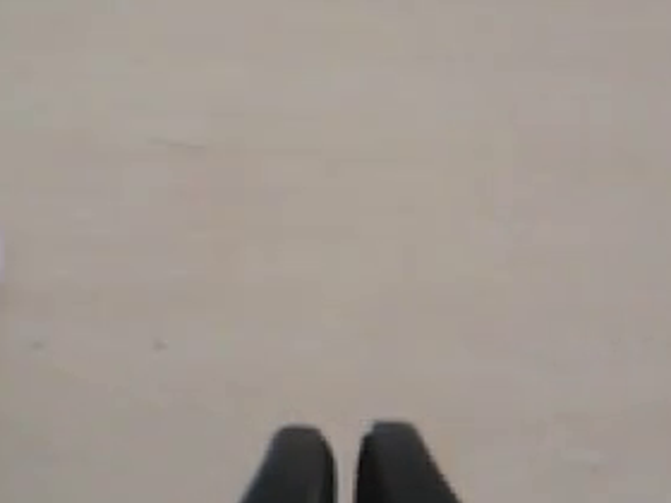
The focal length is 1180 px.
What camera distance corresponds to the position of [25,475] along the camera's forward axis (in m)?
0.345

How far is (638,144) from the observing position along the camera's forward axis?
47.1 cm

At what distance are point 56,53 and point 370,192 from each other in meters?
0.186

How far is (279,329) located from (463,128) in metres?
0.141

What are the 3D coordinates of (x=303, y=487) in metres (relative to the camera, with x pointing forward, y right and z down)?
(0.102, -0.003, 0.020)

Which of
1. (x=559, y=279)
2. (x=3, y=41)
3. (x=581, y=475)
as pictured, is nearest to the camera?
(x=581, y=475)

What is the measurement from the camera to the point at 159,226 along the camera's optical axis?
0.439m

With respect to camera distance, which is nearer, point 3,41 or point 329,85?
point 329,85

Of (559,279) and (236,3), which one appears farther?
(236,3)

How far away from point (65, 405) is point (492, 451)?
5.13 inches

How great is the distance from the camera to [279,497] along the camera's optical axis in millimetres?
100

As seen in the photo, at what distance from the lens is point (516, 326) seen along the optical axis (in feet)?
1.272

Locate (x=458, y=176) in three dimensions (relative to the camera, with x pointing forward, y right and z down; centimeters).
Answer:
(45.9, 4.8, -3.0)

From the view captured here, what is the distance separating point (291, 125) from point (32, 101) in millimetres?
116

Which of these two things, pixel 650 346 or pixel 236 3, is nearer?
pixel 650 346

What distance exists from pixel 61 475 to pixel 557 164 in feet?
0.742

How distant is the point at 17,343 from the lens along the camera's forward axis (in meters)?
0.390

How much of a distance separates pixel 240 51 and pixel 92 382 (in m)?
0.220

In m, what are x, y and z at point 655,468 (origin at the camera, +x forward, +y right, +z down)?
(0.338, 0.091, 0.061)

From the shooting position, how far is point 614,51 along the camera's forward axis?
533 millimetres

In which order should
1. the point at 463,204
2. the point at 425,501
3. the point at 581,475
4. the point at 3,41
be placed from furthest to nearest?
the point at 3,41
the point at 463,204
the point at 581,475
the point at 425,501

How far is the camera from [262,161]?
471mm

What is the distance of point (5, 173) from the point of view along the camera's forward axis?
46.9cm
